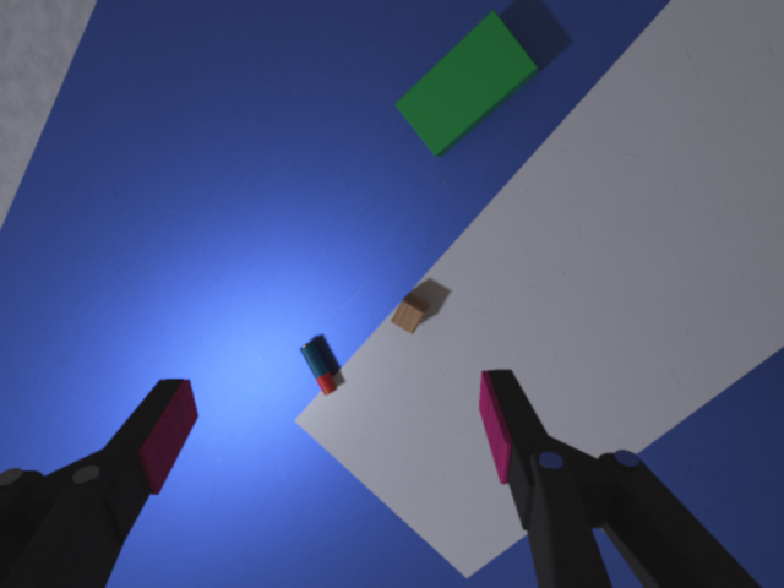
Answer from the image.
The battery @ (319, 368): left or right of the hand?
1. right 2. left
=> 2
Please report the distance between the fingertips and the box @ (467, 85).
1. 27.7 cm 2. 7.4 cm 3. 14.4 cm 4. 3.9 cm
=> 1
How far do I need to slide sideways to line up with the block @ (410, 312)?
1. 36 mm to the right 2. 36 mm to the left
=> 1
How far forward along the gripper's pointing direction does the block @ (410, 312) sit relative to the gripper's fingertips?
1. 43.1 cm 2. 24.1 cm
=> 2
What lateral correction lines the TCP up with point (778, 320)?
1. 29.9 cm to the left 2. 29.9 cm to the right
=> 2
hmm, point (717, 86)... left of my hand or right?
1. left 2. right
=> 2
